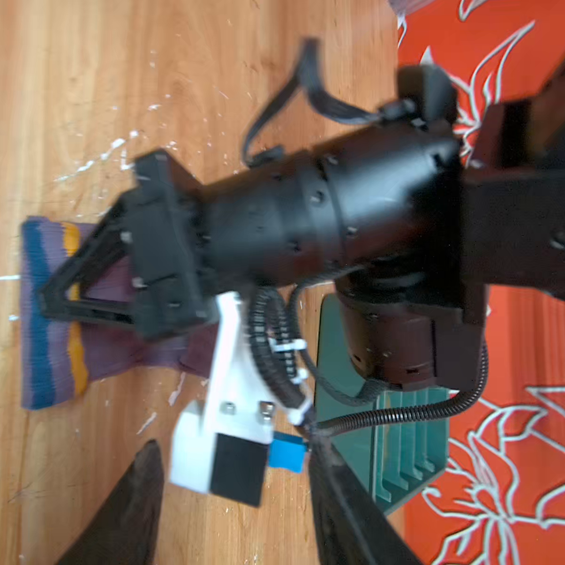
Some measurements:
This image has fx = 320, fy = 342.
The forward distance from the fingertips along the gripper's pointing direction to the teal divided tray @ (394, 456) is 21 cm.
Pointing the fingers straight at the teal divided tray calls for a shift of 21 cm right and 31 cm down.
